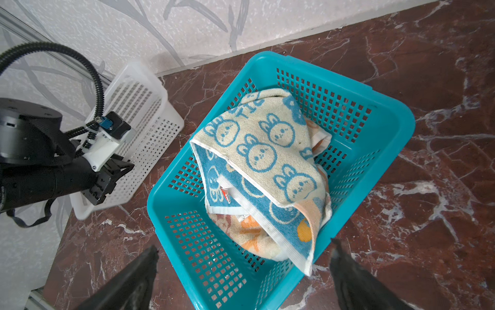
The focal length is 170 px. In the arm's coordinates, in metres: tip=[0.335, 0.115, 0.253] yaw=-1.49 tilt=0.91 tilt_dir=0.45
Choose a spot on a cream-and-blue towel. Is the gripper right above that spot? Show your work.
Cream-and-blue towel: pixel (251, 149)
Where the gripper would land: (289, 238)
Gap right in the image ≈ -0.047 m
Gap up in the image ≈ 0.124 m
Image right, in the arm's axes = (cos(yaw), sin(yaw)) = (cos(-1.49), sin(-1.49)) = (0.081, -0.997)
Image up, in the arm's axes = (-sin(yaw), cos(yaw)) = (0.997, 0.081)
Move = gap right × image right + gap up × image up = -0.047 × (0.081, -0.997) + 0.124 × (0.997, 0.081) = (0.120, 0.057) m
Target = tip + move = (0.335, 0.115) + (0.120, 0.057) = (0.455, 0.172) m
Length of the move = √(0.120² + 0.057²) = 0.133 m
Lined up (within 0.02 m)? 0.133 ≥ 0.02, so no
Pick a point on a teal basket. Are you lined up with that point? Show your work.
Teal basket: pixel (227, 278)
Where the gripper would land: (289, 238)
Gap right in the image ≈ -0.114 m
Gap up in the image ≈ -0.060 m
Image right, in the arm's axes = (cos(yaw), sin(yaw)) = (cos(-1.49), sin(-1.49)) = (0.081, -0.997)
Image up, in the arm's axes = (-sin(yaw), cos(yaw)) = (0.997, 0.081)
Move = gap right × image right + gap up × image up = -0.114 × (0.081, -0.997) + (-0.060) × (0.997, 0.081) = (-0.069, 0.109) m
Target = tip + move = (0.335, 0.115) + (-0.069, 0.109) = (0.266, 0.224) m
Length of the move = √((-0.069)² + 0.109²) = 0.129 m
Lined up (within 0.02 m)? 0.129 ≥ 0.02, so no
